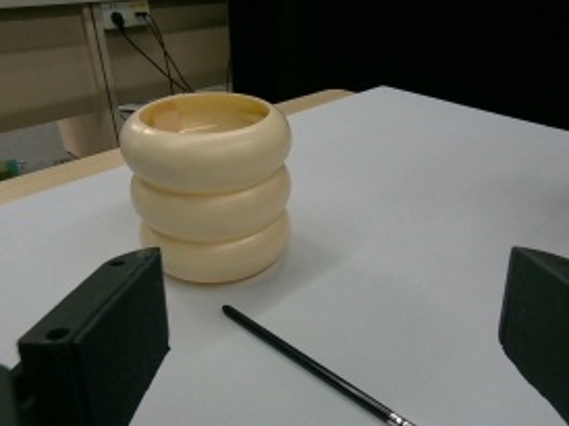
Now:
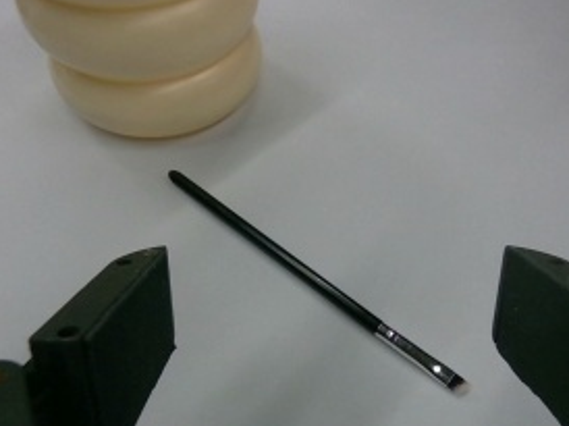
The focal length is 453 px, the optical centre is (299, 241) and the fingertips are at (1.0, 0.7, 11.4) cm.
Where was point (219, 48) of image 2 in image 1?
[261, 222]
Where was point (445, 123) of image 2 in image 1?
[434, 272]
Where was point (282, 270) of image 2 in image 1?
[310, 375]
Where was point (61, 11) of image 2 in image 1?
[158, 194]
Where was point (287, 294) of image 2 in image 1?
[314, 392]
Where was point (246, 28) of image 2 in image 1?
[280, 210]
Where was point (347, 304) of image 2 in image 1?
[364, 399]
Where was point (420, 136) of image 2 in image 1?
[415, 280]
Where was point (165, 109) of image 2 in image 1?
[219, 261]
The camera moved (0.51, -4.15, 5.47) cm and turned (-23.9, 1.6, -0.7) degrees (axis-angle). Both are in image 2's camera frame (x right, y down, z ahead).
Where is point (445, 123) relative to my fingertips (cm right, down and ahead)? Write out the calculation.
In image 1: (434, 272)
Lens distortion: small
Corrected for the turn = (434, 272) rotated by (23.9, -1.6, 0.7) degrees = (429, 79)
Shift in y = 79 - 123 = -44 px
Pixels from centre = 79 - 241 = -162 px
Depth = (focal length × move down - pixels from centre × move ahead) / shift = (453 × (-4.15) - (-162) × 5.47) / (-44) = (-1879.95 - (-886.14)) / (-44) = -993.81 / (-44) = 22.6 cm
Right of the camera = (x - centre x) × depth / focal length = (445 - 299) × 22.6 / 453 = 7.3 cm
Down from the camera = (y - centre y) × depth / focal length = (123 - 241) × 22.6 / 453 = -5.9 cm
From the fingertips = (right, down, depth) - fingertips = (7.3, -5.9, 22.6) - (1.0, 0.7, 11.4) = (6.3, -6.6, 11.2) cm
If I closed now, would that point be between the fingertips? no
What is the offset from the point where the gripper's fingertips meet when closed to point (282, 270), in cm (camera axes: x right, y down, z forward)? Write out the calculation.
In image 1: (310, 375)
Lens distortion: small
Corrected for the turn = (310, 375) rotated by (23.9, -1.6, 0.7) degrees = (297, 182)
Shift in y = 182 - 270 = -88 px
Pixels from centre = 182 - 241 = -59 px
Depth = (focal length × move down - pixels from centre × move ahead) / shift = (453 × (-4.15) - (-59) × 5.47) / (-88) = (-1879.95 - (-322.73)) / (-88) = -1557.22 / (-88) = 17.7 cm
Right of the camera = (x - centre x) × depth / focal length = (282 - 299) × 17.7 / 453 = -0.7 cm
Down from the camera = (y - centre y) × depth / focal length = (270 - 241) × 17.7 / 453 = 1.1 cm
From the fingertips = (right, down, depth) - fingertips = (-0.7, 1.1, 17.7) - (1.0, 0.7, 11.4) = (-1.7, 0.4, 6.3) cm
If I closed now, would that point be between the fingertips? no
